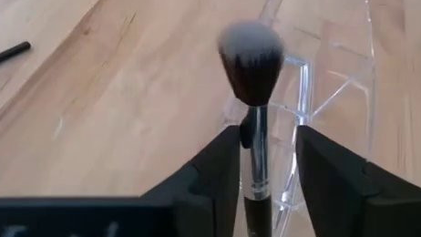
[request] what sideways move puts the gripper in line with the fluffy white-tipped tuft at pixel (251, 59) in mm?
[reply] Left 7mm.
[request] What distance separates the fluffy white-tipped tuft at pixel (251, 59) from the camera in mm?
[reply] 89mm.
